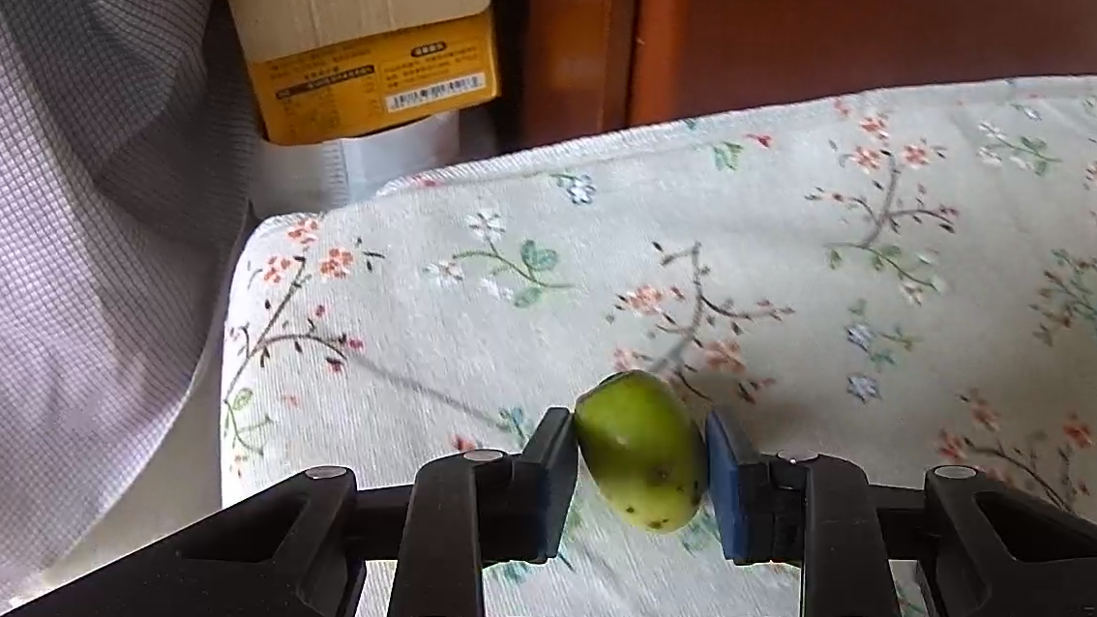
<question>When the green fruit seen at (642, 445) is moved to the floral cloth seen at (905, 283), does it go right or left in the photo?</question>
<answer>right</answer>
<question>Does the green fruit seen at (642, 445) have a width below 4 cm?</question>
<answer>yes</answer>
<question>From what you can see on screen, is the floral cloth seen at (905, 283) up or down from the green fruit seen at (642, 445)?</question>
<answer>up</answer>
<question>The green fruit seen at (642, 445) stays put; to reach it, must the floral cloth seen at (905, 283) move farther from the camera or closer to it?</question>
<answer>closer</answer>
